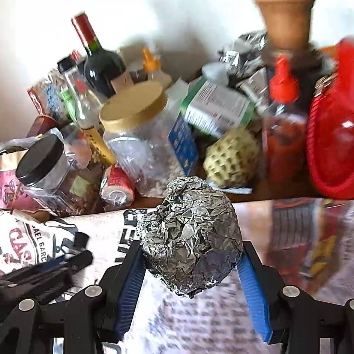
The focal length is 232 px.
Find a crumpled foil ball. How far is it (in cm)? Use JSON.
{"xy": [191, 231], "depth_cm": 10.9}
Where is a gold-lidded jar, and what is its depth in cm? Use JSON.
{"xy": [139, 129], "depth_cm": 26.5}
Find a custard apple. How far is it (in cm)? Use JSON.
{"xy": [231, 159], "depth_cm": 29.4}
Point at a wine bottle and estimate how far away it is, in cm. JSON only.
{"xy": [100, 58], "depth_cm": 32.1}
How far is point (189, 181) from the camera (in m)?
0.13
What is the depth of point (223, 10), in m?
0.37
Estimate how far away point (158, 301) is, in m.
0.26
